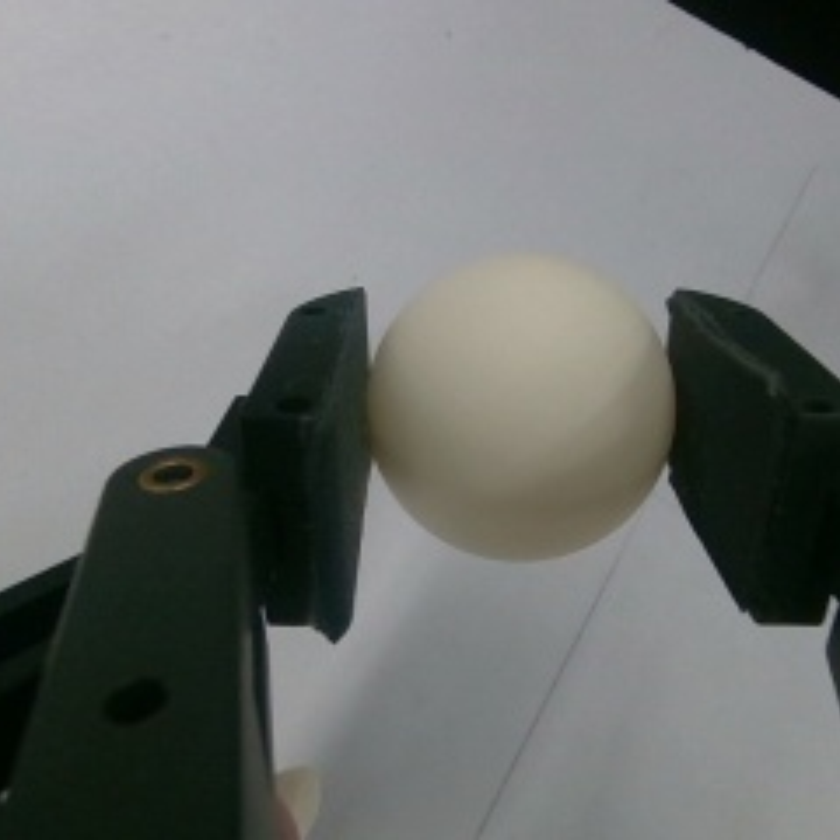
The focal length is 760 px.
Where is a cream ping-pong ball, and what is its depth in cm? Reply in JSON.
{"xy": [523, 386], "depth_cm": 9.5}
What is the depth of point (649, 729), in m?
0.17
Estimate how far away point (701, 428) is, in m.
0.10
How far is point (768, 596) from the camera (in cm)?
8.8
